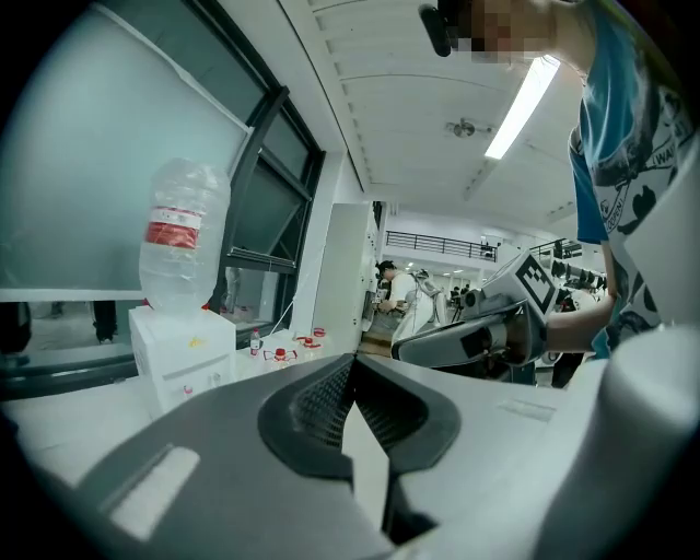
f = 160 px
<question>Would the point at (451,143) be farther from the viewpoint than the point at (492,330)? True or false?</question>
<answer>True.</answer>
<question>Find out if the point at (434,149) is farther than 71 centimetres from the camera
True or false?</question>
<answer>True.</answer>
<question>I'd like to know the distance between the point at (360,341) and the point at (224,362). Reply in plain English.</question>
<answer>221 centimetres</answer>
